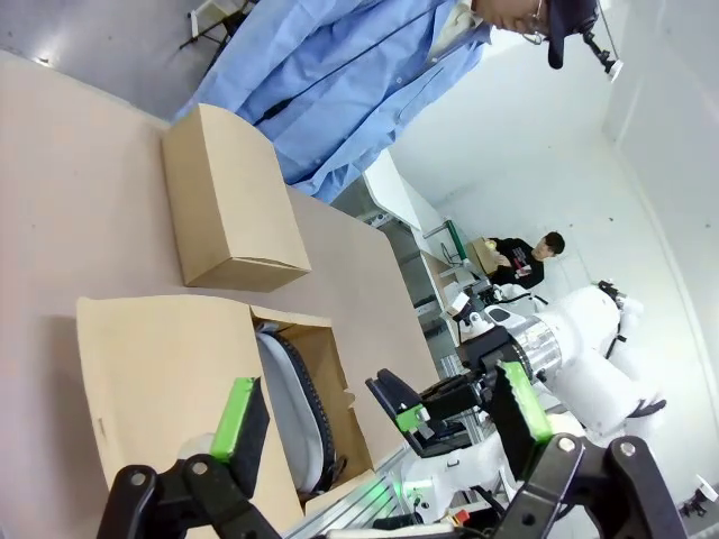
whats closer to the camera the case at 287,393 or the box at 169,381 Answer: The box.
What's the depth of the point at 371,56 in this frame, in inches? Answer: 27.6 in.
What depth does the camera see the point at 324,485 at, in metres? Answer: 0.440 m.
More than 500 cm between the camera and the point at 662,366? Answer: Nope.
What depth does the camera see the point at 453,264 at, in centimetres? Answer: 245.8 cm.
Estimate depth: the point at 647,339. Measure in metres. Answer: 2.715 m.
